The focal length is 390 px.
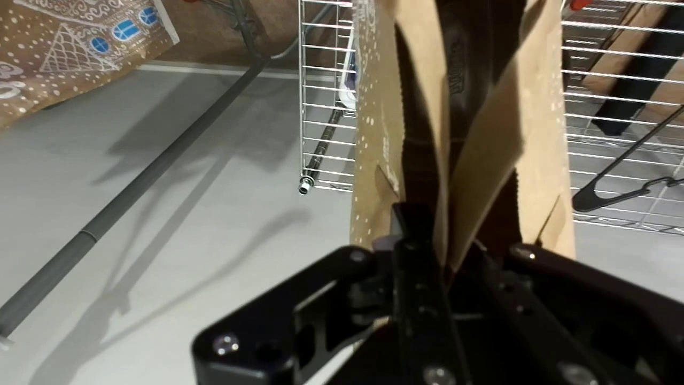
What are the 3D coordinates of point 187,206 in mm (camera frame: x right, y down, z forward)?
(-347, 29, 870)

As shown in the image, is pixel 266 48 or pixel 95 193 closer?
pixel 95 193

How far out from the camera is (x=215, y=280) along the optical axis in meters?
0.697

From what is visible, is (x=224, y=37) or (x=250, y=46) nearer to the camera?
(x=250, y=46)

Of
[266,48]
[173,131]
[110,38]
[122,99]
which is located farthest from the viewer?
[266,48]

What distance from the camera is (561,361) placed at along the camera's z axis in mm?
72

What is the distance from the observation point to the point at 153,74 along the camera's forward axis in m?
1.592

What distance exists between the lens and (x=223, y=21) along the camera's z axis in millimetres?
1549

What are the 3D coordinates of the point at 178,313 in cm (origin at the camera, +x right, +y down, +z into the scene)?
(-27.1, 19.6, 64.1)

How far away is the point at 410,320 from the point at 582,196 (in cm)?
65.3

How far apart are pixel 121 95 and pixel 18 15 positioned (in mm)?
1143

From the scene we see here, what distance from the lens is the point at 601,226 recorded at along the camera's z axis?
783 mm

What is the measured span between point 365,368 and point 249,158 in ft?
3.296

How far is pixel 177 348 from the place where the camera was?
0.590 metres

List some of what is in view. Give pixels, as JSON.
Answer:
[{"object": "paper handles", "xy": [489, 147]}]

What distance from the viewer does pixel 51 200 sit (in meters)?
0.895

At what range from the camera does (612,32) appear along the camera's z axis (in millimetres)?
759

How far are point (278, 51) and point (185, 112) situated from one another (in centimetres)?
49.2
